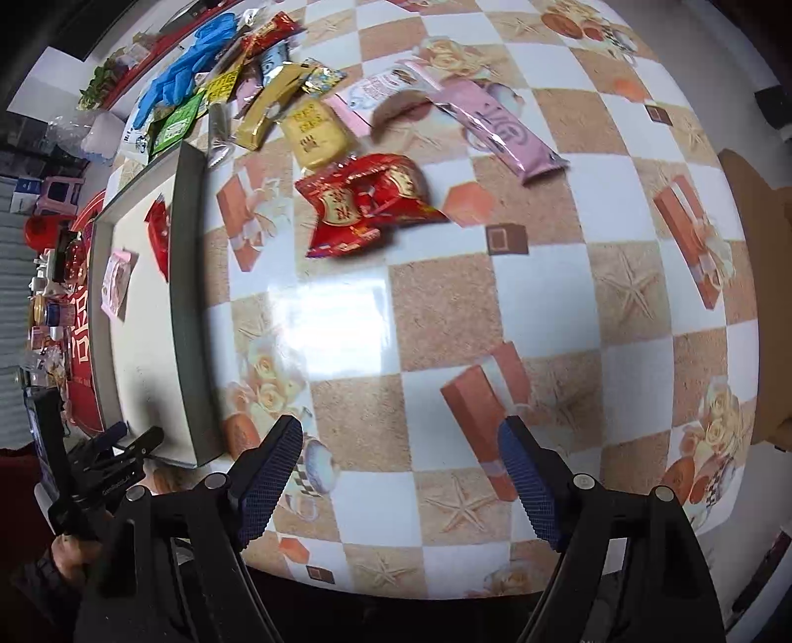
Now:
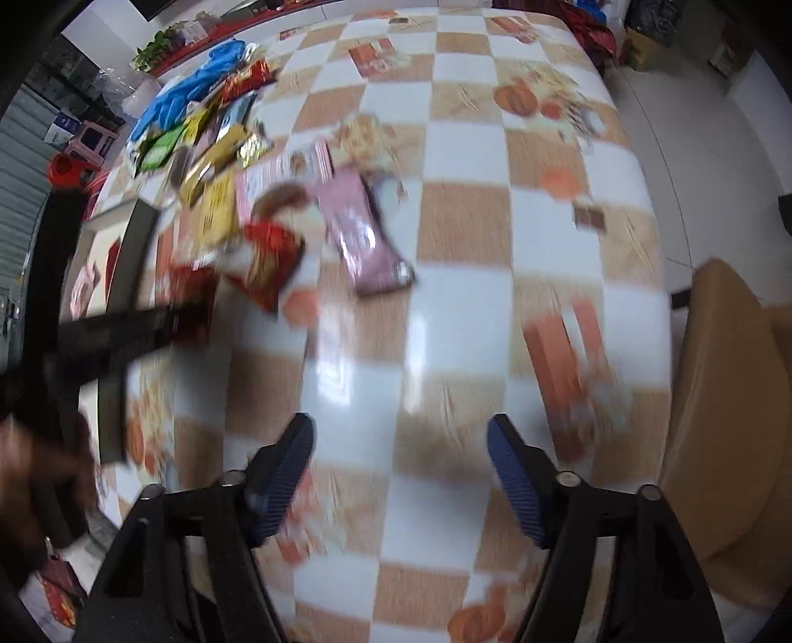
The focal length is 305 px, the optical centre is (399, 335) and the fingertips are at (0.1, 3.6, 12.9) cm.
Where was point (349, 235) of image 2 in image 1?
[500, 130]
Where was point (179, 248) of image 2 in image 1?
[258, 192]
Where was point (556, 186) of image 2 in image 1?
[628, 92]
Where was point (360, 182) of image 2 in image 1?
[480, 88]
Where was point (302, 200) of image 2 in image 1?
[420, 110]
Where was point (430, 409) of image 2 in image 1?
[617, 272]
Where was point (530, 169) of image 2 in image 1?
[603, 79]
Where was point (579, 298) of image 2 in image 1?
[676, 174]
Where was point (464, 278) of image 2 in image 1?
[600, 163]
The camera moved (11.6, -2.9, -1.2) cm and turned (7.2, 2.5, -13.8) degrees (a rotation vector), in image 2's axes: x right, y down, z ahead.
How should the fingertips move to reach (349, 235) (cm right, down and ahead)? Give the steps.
Match in image 1: (500, 130)
Lens distortion: too large to triangulate
Estimated depth ≈ 18.3 cm
Right of the camera ≈ -3.1 cm
Down from the camera ≈ -6.3 cm
Offset = (right, down, depth) − fingertips = (-3.1, -6.3, 18.3) − (0.1, 3.6, 12.9) = (-3.2, -9.9, 5.4) cm
Is that point where the fingertips would close? no
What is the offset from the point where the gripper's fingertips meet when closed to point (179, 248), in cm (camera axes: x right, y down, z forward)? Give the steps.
Match in image 1: (258, 192)
Lens distortion: too large to triangulate
Estimated depth ≈ 22.8 cm
Right of the camera ≈ -21.1 cm
Down from the camera ≈ -8.4 cm
Offset = (right, down, depth) − fingertips = (-21.1, -8.4, 22.8) − (0.1, 3.6, 12.9) = (-21.2, -12.0, 9.9) cm
Is that point where the fingertips would close? no
